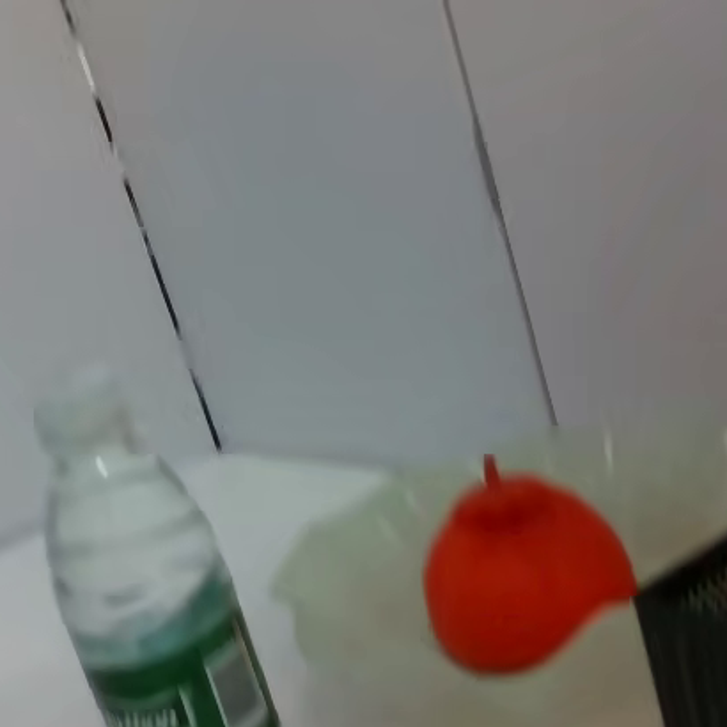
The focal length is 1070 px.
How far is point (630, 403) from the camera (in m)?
0.552
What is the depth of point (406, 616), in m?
0.479
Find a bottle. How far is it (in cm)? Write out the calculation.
Pixel: (164, 656)
Opposite edges: (75, 647), (234, 586)
Apparent size = √((234 - 75)² + (647 - 586)²) = 170 px
Physical size ≈ 5.9 cm
Depth = focal length · physical size / apparent size = 1070 · 5.9 / 170 = 37.1 cm
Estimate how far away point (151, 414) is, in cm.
92.6
